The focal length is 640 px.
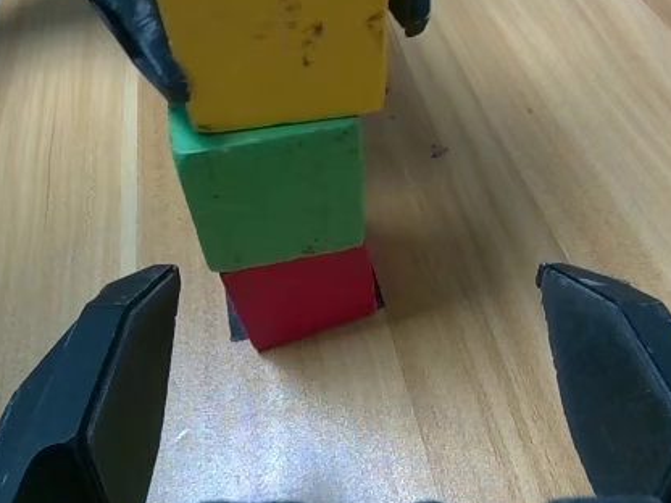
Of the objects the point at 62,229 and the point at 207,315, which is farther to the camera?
the point at 62,229

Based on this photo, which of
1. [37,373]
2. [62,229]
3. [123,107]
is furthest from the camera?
[123,107]

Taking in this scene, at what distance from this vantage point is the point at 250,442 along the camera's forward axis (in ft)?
0.576

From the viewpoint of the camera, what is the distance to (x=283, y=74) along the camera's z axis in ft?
0.392

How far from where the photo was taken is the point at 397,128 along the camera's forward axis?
0.248 metres

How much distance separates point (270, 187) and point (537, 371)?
92mm

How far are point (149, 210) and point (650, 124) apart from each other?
0.184 metres

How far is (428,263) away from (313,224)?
66mm

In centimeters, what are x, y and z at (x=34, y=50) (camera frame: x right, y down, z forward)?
(-16.0, -10.7, 32.7)

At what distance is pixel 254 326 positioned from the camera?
183 mm

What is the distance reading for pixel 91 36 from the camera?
0.328m

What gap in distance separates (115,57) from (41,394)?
26.5cm

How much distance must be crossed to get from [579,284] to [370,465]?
8.4 centimetres

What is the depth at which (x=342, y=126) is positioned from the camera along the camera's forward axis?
0.130m

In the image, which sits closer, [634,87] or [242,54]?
[242,54]

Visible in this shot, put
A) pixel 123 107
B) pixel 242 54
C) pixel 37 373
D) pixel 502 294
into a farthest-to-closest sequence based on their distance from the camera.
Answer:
pixel 123 107, pixel 502 294, pixel 242 54, pixel 37 373

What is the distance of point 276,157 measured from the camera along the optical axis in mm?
132

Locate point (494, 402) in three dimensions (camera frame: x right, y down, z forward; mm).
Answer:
(43, 41, 173)

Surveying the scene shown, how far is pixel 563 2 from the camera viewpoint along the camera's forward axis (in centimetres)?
28.2

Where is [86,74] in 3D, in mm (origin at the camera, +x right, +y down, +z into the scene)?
(-123, -87, 305)

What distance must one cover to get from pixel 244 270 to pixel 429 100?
127mm

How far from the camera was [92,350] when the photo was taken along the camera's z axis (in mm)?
91

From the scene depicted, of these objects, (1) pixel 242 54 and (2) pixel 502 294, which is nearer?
(1) pixel 242 54
